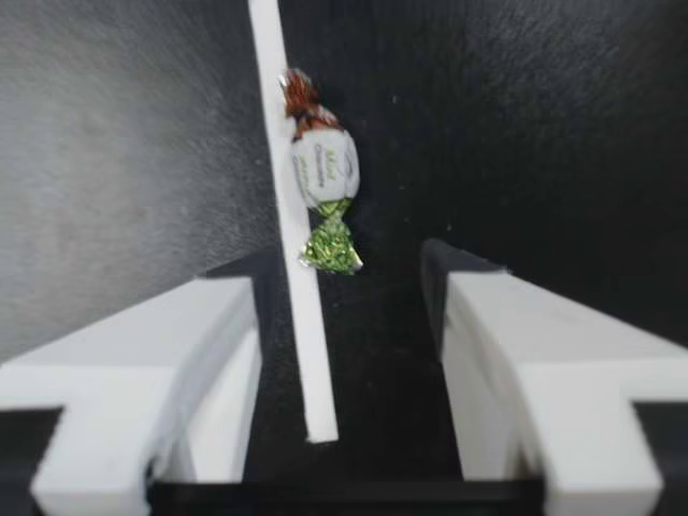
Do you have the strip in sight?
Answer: yes
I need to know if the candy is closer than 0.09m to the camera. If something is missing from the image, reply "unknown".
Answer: no
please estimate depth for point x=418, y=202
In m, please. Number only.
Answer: 0.221
